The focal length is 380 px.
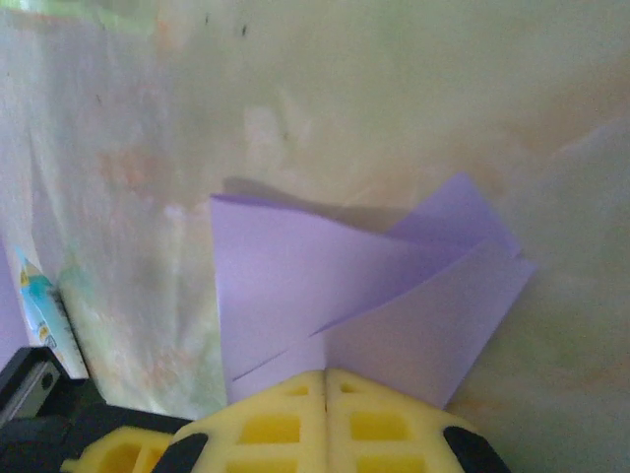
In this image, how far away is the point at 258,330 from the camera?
0.110 meters

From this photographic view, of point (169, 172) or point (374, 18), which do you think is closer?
point (374, 18)

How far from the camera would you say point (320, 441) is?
0.061 meters

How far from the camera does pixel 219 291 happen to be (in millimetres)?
121

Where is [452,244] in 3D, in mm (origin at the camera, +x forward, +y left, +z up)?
(66, -23, -1)

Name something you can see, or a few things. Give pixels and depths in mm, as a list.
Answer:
- folded lavender paper (296, 277): 95 mm

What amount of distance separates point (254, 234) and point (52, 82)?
0.186 meters

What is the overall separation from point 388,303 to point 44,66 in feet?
0.787

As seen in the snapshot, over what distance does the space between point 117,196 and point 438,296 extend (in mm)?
156

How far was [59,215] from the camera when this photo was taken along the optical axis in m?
0.258

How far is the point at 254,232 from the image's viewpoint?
0.102 metres

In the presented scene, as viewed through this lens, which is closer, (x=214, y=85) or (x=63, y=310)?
(x=214, y=85)

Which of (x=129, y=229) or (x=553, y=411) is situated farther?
(x=129, y=229)

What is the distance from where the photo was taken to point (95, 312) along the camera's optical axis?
244mm

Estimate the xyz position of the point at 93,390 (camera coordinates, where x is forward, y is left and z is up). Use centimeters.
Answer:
(16.2, 9.6, -6.5)

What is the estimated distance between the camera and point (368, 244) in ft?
0.256

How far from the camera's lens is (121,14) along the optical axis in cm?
13.5

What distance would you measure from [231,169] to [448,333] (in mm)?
71
